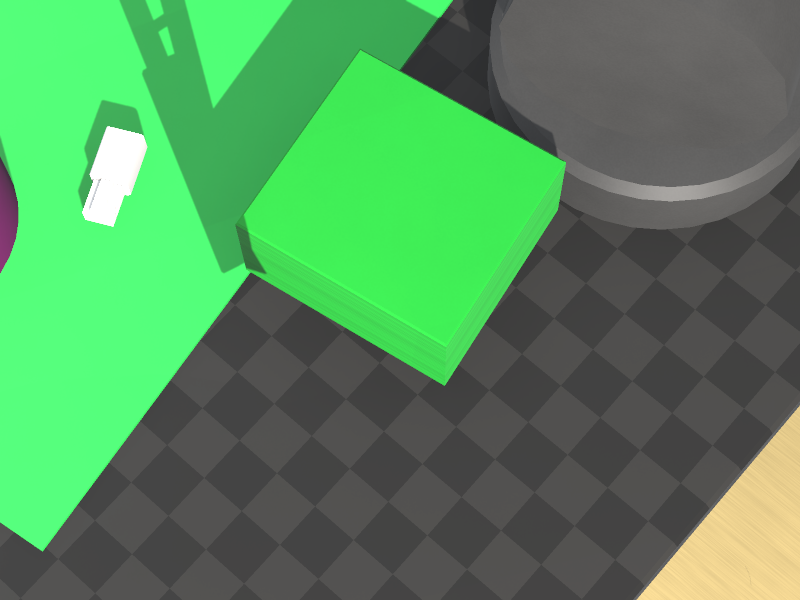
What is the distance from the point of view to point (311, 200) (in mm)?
658

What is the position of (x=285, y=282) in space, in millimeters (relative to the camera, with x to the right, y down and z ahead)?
(-43, -7, 683)

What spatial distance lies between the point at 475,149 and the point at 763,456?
760 mm

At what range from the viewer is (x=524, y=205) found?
65.7 centimetres

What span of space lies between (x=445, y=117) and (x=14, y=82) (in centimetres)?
18.3

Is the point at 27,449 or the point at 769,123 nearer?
the point at 769,123

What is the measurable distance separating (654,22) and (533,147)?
0.097 m

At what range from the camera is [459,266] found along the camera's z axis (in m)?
0.649

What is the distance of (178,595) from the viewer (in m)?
0.656

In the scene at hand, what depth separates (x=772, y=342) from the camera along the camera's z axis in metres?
0.688

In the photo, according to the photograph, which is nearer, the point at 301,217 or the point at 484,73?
the point at 301,217

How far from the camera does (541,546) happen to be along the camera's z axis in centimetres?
66.1

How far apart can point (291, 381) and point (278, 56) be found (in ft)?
0.451

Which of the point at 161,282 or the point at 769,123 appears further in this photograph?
the point at 161,282

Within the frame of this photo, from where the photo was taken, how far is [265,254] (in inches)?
26.24

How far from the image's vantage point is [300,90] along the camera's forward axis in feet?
2.380

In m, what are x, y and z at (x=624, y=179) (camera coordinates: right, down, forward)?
(0.083, -0.045, 0.674)

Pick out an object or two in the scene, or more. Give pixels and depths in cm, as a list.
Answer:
- box [401, 215]: 65.6 cm
